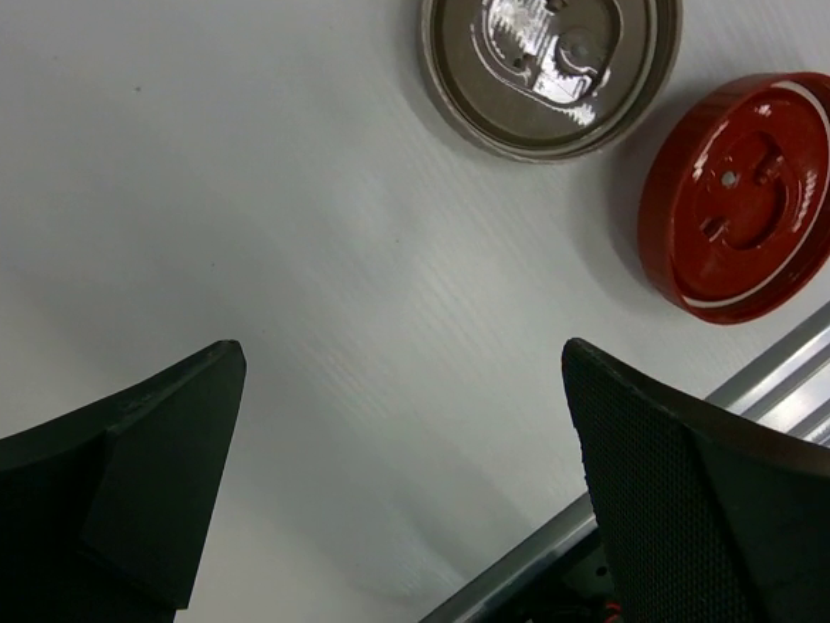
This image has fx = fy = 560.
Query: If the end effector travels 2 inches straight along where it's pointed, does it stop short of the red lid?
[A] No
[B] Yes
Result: [B]
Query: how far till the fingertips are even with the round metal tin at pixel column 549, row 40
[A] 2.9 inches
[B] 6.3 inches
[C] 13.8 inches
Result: [B]
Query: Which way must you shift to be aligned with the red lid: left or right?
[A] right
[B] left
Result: [A]
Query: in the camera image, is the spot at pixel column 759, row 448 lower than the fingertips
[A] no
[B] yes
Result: [B]
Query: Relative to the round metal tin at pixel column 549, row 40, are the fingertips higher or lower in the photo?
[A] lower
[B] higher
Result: [A]
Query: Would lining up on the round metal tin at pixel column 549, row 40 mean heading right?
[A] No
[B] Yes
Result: [B]
